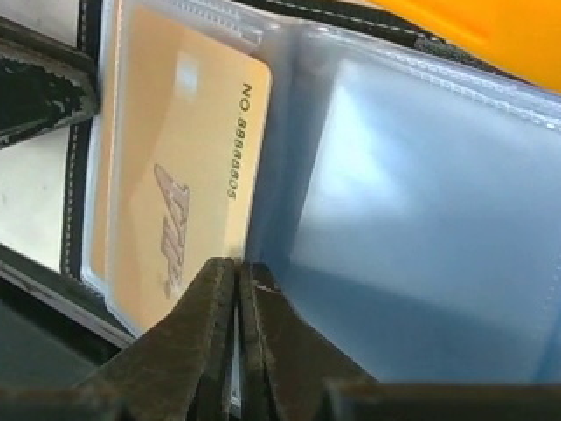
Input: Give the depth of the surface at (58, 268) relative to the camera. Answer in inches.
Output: Approximately 9.0 inches.
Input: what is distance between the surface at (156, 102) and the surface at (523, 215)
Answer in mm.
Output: Approximately 90 millimeters.
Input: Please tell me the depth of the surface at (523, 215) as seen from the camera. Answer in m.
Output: Approximately 0.123 meters.
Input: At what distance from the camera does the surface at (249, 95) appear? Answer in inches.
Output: Approximately 5.7 inches.
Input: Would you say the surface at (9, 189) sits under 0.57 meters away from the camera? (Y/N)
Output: Y.
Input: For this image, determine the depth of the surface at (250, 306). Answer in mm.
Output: Approximately 115 millimeters.
